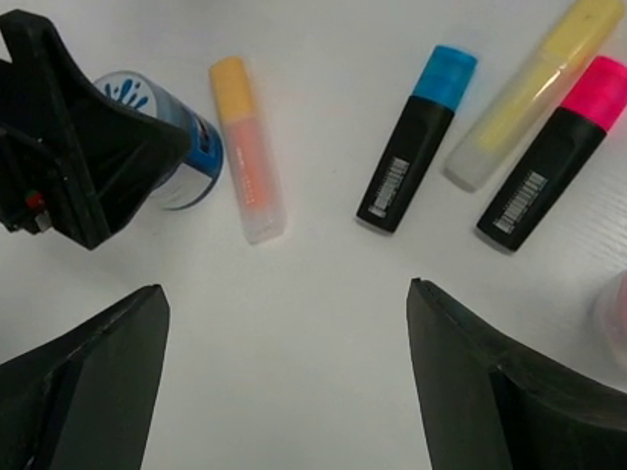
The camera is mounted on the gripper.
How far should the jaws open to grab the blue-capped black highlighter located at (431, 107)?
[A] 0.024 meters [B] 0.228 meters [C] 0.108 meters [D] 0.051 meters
[A]
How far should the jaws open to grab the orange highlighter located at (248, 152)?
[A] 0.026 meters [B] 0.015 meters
[A]
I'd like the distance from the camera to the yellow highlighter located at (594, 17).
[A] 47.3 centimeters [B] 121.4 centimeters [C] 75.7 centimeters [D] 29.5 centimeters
[D]
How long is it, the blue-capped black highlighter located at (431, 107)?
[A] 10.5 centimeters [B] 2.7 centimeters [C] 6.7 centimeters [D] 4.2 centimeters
[A]
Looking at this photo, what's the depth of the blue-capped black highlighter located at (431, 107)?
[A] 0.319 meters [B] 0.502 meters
[A]
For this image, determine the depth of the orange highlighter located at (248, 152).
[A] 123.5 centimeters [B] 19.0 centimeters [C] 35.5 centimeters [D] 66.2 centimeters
[C]
